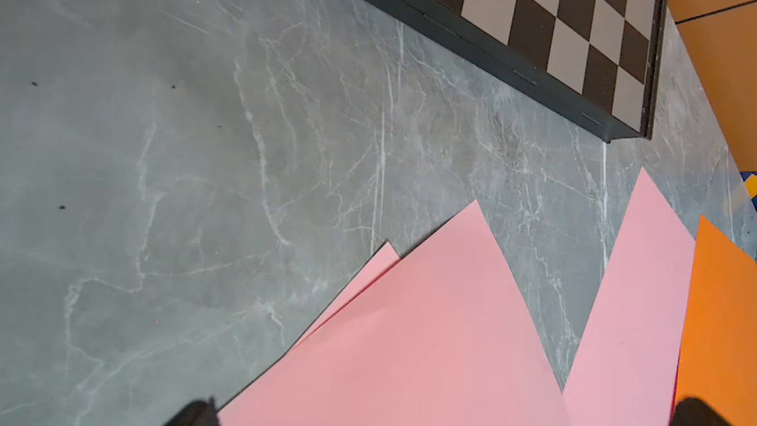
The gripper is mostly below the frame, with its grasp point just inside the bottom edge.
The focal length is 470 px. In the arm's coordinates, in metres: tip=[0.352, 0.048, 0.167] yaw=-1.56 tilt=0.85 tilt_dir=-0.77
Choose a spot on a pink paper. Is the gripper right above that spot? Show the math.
Pink paper: at (620, 386)
Spot straight below the gripper: (239, 304)
Gap right in the image ≈ 0.296 m
Gap up in the image ≈ -0.095 m
Image right, in the arm's axes = (cos(yaw), sin(yaw)) = (cos(-1.56), sin(-1.56)) = (0.011, -1.000)
Image up, in the arm's axes = (-sin(yaw), cos(yaw)) = (1.000, 0.011)
Move = gap right × image right + gap up × image up = 0.296 × (0.011, -1.000) + (-0.095) × (1.000, 0.011) = (-0.092, -0.297) m
New position = tip + move = (0.352, 0.048) + (-0.092, -0.297) = (0.260, -0.249) m
Distance to move = √((-0.092)² + (-0.297)²) = 0.311 m
Lined up (within 0.02 m)? 0.311 ≥ 0.02, so no
